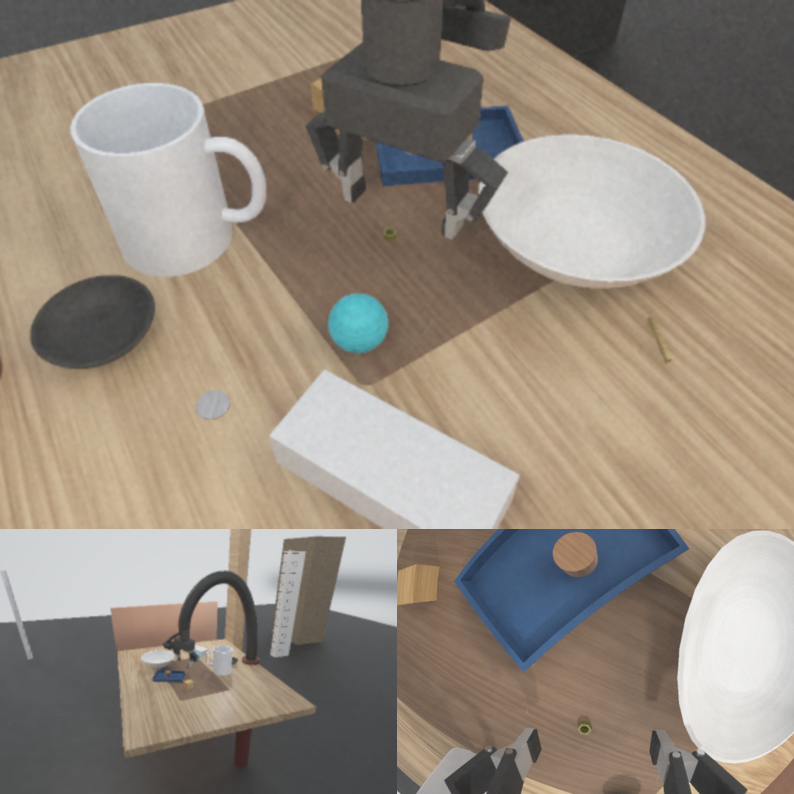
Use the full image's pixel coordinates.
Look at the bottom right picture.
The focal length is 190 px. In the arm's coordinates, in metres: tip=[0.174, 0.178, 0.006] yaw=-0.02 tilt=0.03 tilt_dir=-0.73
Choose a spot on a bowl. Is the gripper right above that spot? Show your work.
Bowl: pixel (751, 648)
Where the gripper would land: (595, 720)
Error right in the image ≈ 0.127 m
Error up in the image ≈ 0.063 m
Image right, in the arm's axes = (cos(yaw), sin(yaw)) = (cos(-0.02), sin(-0.02)) = (1.000, -0.020)
Image up, in the arm's axes = (-sin(yaw), cos(yaw)) = (0.020, 1.000)
Move = error right × image right + error up × image up = 0.127 × (1.000, -0.020) + 0.063 × (0.020, 1.000) = (0.128, 0.060) m
New position = tip + move = (0.174, 0.178) + (0.128, 0.060) = (0.302, 0.238) m
Distance to move = √(0.128² + 0.060²) = 0.141 m
Lined up (within 0.02 m)? 0.141 ≥ 0.02, so no
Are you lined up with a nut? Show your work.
Nut: pixel (584, 731)
Where the gripper would land: (595, 720)
Error right in the image ≈ -0.009 m
Error up in the image ≈ -0.008 m
Image right, in the arm's axes = (cos(yaw), sin(yaw)) = (cos(-0.02), sin(-0.02)) = (1.000, -0.020)
Image up, in the arm's axes = (-sin(yaw), cos(yaw)) = (0.020, 1.000)
Move = error right × image right + error up × image up = -0.009 × (1.000, -0.020) + (-0.008) × (0.020, 1.000) = (-0.009, -0.008) m
New position = tip + move = (0.174, 0.178) + (-0.009, -0.008) = (0.165, 0.170) m
Distance to move = √((-0.009)² + (-0.008)²) = 0.012 m
Lined up (within 0.02 m)? 0.012 < 0.02, so yes
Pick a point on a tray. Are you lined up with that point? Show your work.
Tray: pixel (549, 596)
Where the gripper would land: (595, 720)
Error right in the image ≈ -0.028 m
Error up in the image ≈ 0.093 m
Image right, in the arm's axes = (cos(yaw), sin(yaw)) = (cos(-0.02), sin(-0.02)) = (1.000, -0.020)
Image up, in the arm's axes = (-sin(yaw), cos(yaw)) = (0.020, 1.000)
Move = error right × image right + error up × image up = -0.028 × (1.000, -0.020) + 0.093 × (0.020, 1.000) = (-0.026, 0.094) m
New position = tip + move = (0.174, 0.178) + (-0.026, 0.094) = (0.148, 0.272) m
Distance to move = √((-0.026)² + 0.094²) = 0.098 m
Lined up (within 0.02 m)? 0.098 ≥ 0.02, so no
